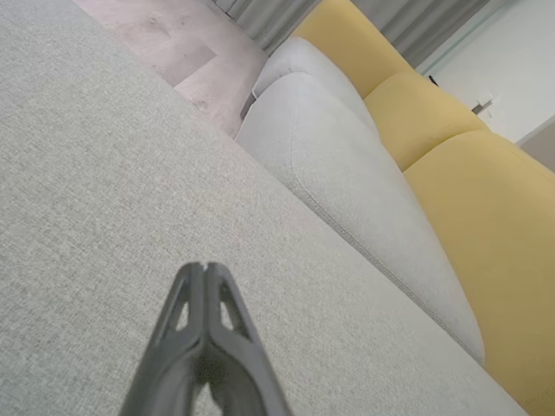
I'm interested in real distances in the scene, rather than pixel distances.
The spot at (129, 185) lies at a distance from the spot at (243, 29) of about 363 cm.
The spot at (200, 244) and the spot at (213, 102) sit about 157 cm from each other.
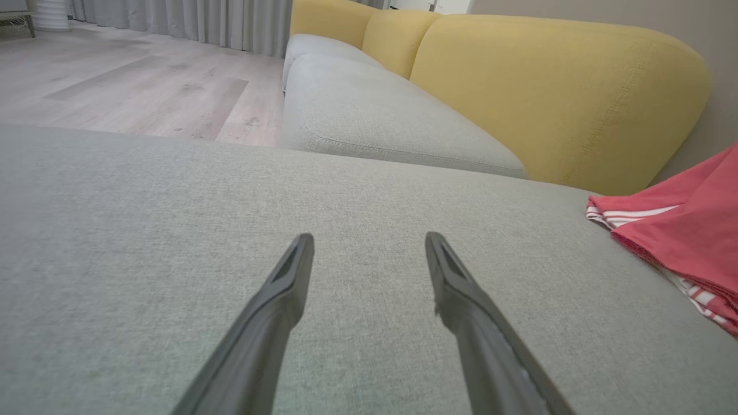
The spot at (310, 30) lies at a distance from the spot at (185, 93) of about 131 cm.
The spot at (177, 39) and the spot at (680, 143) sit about 373 cm from each other.
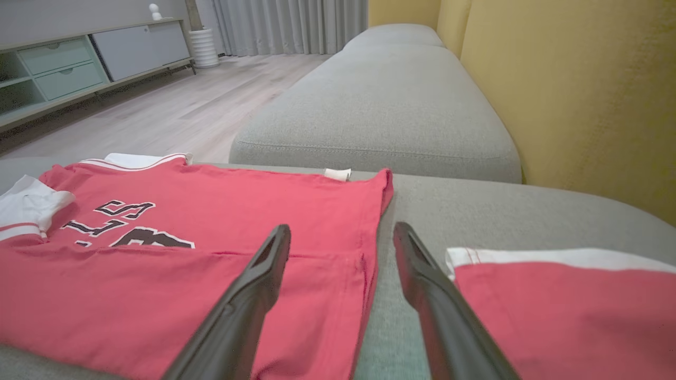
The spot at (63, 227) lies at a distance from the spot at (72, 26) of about 270 cm.
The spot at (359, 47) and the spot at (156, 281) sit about 122 cm from each other.
